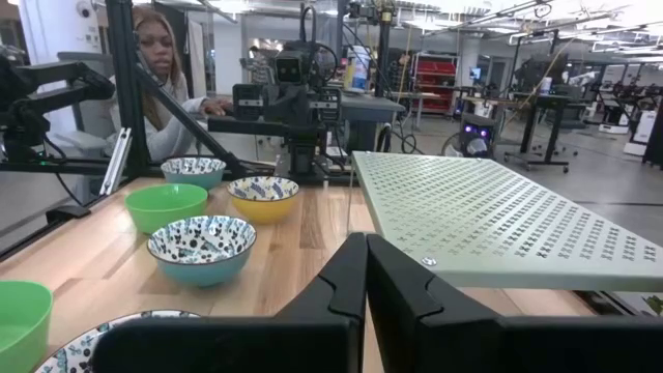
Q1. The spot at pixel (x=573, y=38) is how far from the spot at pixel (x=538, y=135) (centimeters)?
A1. around 120.2 centimeters

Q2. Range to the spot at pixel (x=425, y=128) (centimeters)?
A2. around 415.9 centimeters

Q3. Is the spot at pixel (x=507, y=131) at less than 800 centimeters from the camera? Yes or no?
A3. yes

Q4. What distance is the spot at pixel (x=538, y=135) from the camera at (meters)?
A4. around 4.514 meters

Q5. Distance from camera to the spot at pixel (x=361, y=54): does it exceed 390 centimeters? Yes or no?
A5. no

